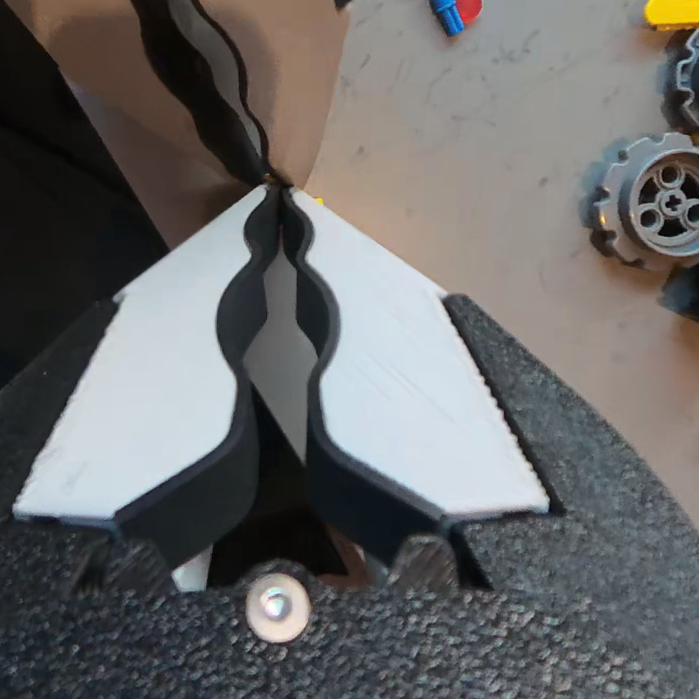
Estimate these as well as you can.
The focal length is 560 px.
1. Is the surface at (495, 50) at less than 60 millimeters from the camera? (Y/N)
N.
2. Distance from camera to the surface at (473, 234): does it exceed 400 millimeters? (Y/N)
N.
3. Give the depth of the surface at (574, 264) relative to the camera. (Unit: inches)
7.0 inches.
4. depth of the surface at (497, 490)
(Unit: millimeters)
73 millimeters.
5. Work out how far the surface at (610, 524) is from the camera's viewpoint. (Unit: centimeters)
7.1 centimeters.
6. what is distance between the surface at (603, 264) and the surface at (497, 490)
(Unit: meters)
0.130 meters.
